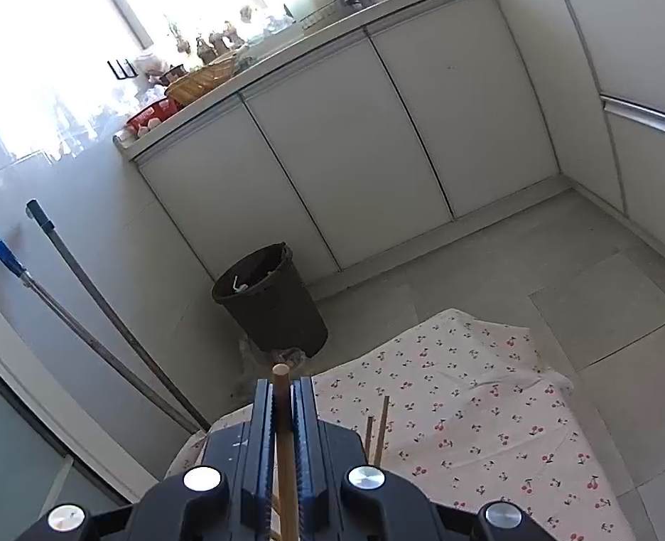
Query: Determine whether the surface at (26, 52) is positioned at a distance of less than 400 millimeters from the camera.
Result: no
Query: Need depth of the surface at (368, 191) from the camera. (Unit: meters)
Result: The estimated depth of the surface at (368, 191) from the camera is 1.311 meters.
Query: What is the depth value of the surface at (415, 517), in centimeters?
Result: The surface at (415, 517) lies at roughly 6.6 centimeters from the camera.
